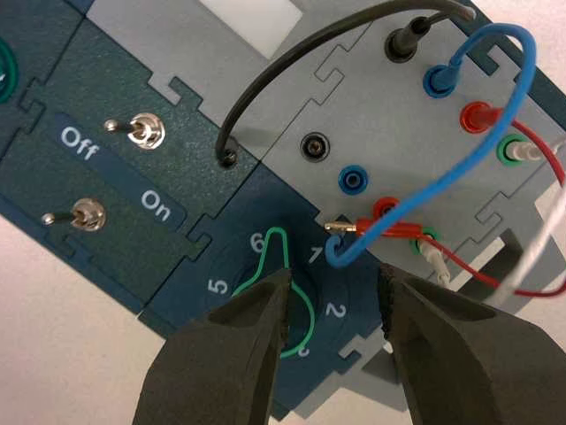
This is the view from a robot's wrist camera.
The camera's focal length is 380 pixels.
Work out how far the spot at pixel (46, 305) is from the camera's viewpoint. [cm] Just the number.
31.7
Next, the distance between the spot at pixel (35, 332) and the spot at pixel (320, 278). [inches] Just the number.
10.7
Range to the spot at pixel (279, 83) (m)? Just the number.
0.167
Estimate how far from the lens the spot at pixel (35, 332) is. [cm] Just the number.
32.5
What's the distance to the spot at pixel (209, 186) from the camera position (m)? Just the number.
0.183
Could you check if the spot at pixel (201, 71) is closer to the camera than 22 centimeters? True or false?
true
